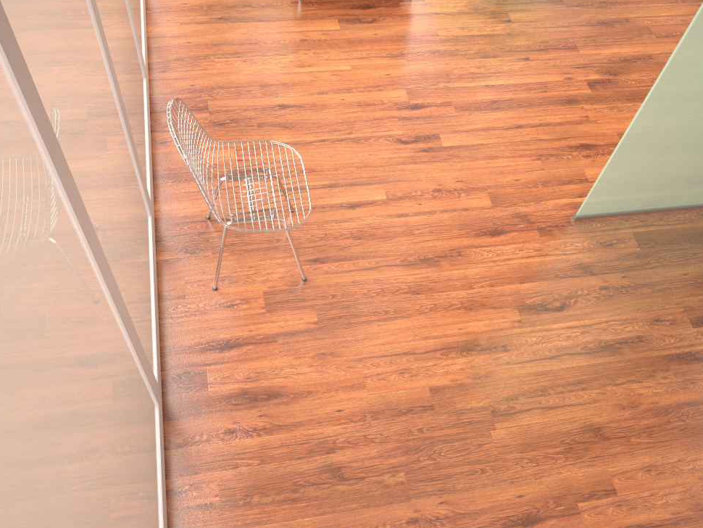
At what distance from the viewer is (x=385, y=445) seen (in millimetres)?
2747

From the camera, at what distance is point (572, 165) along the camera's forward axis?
3.85 meters

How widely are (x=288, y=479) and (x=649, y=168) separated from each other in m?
2.39

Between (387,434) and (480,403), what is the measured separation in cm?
46

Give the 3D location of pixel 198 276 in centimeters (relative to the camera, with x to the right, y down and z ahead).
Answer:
(-76, 6, 317)

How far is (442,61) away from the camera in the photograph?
14.1ft

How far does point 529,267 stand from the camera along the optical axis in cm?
338

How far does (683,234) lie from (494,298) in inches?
48.5

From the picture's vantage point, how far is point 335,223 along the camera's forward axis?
3.44 metres

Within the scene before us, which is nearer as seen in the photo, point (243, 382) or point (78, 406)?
point (78, 406)

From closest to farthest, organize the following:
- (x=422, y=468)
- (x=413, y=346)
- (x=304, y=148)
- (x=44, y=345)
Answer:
(x=44, y=345) < (x=422, y=468) < (x=413, y=346) < (x=304, y=148)

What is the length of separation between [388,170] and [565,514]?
6.68 feet

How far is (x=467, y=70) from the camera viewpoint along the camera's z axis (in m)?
4.27

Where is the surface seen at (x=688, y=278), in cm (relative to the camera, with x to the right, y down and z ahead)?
(180, 8, 343)

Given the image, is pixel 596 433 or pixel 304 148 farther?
pixel 304 148

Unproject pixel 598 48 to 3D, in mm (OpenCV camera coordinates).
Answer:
(1683, -1456, 4521)

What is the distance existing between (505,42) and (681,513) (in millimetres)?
3147

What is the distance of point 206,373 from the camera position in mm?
2872

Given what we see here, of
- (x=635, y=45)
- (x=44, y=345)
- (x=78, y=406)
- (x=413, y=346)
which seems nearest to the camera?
(x=44, y=345)

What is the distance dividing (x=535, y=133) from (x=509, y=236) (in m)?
0.85

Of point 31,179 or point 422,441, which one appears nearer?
point 31,179

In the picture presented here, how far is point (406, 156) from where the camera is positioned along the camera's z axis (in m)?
3.78

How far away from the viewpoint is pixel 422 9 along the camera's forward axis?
4.61 meters
